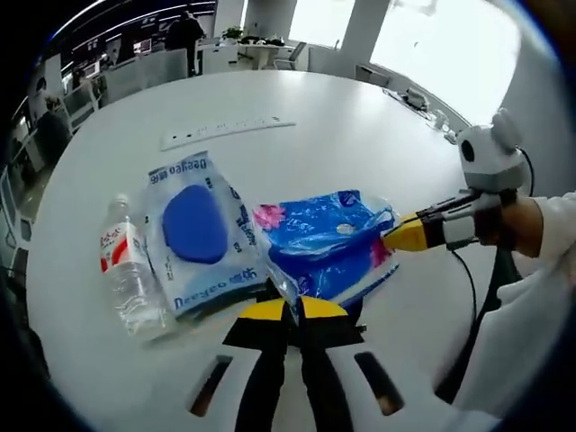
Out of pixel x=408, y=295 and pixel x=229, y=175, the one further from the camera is pixel x=229, y=175.
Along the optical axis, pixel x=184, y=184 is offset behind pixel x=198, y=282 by 6cm.
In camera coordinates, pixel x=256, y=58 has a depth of 274cm.
